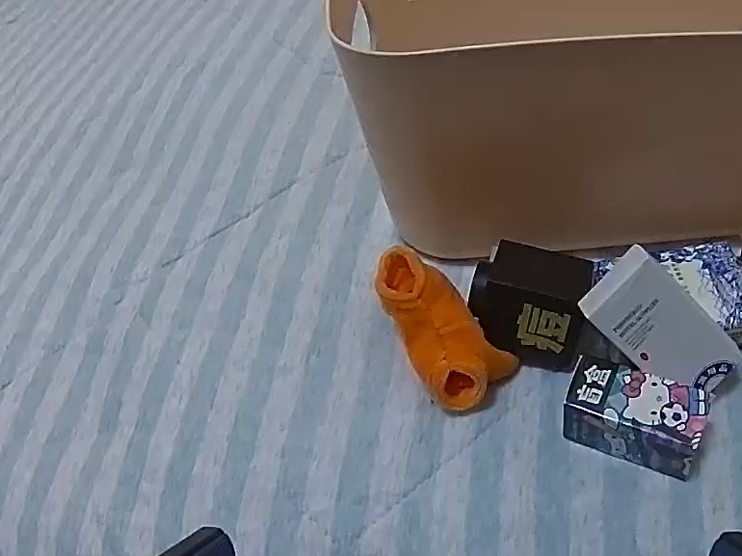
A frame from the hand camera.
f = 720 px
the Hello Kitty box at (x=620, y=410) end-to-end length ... 4.9 cm
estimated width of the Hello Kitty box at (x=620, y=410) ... 3.2 cm
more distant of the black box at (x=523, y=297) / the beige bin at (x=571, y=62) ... the black box
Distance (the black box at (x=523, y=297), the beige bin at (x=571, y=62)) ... 8.8 cm
